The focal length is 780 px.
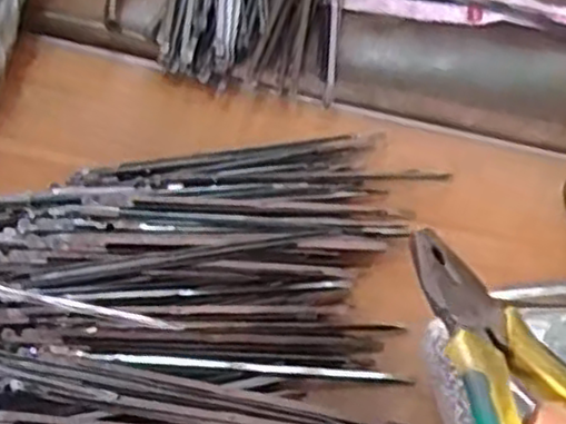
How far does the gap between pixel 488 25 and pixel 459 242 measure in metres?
0.181

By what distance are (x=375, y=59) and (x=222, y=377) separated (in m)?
0.252

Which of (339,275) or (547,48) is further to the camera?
(547,48)

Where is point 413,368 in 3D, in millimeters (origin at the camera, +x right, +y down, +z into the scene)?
(67, 82, 410)

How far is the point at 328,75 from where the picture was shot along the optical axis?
20.23 inches

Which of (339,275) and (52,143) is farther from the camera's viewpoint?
(52,143)

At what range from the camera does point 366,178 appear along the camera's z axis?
473mm

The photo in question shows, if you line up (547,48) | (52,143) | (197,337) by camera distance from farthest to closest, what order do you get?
(547,48), (52,143), (197,337)

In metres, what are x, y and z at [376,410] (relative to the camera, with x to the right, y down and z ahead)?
(0.047, 0.100, 0.395)

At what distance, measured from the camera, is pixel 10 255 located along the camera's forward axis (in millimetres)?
380

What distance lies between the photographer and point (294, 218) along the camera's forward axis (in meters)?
0.441

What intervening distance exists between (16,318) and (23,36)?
0.747 ft

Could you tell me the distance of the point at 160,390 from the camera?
36.3 centimetres

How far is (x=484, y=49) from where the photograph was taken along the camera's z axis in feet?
1.796

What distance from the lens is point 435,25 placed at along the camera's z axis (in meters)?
0.561

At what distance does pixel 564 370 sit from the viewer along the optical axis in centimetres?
30.3

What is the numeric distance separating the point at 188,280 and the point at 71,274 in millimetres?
59

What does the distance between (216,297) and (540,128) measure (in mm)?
243

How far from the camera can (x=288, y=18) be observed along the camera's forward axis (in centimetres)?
53.6

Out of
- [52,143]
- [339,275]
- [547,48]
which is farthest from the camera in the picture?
[547,48]

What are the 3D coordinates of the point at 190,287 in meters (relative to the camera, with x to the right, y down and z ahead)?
(-0.048, 0.039, 0.395)

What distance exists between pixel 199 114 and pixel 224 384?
7.90 inches

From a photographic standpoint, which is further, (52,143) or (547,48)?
(547,48)
